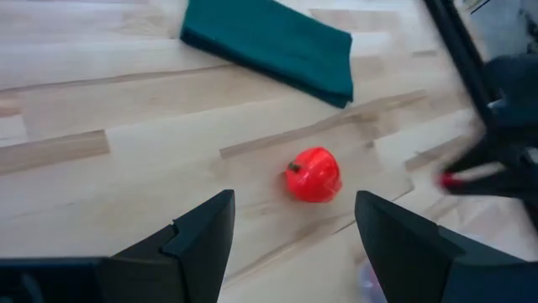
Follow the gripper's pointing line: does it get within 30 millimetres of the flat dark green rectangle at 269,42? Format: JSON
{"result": false}

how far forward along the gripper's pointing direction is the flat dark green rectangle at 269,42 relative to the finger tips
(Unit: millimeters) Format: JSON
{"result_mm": 271}

